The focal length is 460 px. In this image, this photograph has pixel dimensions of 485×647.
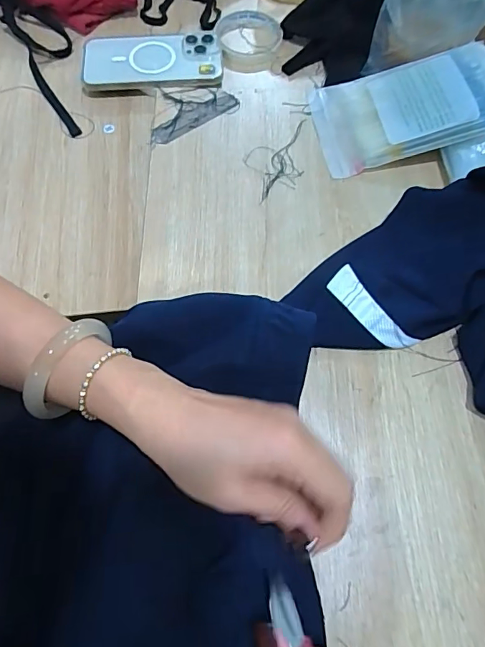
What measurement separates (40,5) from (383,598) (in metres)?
0.702

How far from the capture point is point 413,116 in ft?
1.372

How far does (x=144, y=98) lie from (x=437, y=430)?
0.462 meters

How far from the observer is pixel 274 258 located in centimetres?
40.0

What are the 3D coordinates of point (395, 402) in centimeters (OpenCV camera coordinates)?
(11.7, 5.8, 36.0)

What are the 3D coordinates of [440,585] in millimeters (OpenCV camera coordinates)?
(130, 171, 320)

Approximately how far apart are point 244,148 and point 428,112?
0.573 ft

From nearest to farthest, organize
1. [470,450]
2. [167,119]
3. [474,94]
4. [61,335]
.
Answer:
[61,335] < [470,450] < [474,94] < [167,119]

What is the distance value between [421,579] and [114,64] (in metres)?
0.574

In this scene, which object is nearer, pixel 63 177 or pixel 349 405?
pixel 349 405

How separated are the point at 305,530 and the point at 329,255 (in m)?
0.220

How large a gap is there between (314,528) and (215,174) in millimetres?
312

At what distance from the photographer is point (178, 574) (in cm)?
28.9

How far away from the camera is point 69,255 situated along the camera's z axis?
0.443 meters

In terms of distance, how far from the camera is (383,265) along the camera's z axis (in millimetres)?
378

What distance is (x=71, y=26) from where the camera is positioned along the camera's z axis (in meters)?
0.549

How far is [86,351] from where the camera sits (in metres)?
0.282

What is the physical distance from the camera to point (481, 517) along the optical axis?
1.094 ft

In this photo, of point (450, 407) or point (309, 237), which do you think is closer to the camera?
point (450, 407)

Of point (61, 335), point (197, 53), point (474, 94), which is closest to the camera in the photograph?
point (61, 335)

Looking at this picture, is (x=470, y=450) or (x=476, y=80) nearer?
(x=470, y=450)

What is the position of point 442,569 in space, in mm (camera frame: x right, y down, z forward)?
(133, 162, 323)

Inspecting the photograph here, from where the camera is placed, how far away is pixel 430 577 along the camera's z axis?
1.054 ft
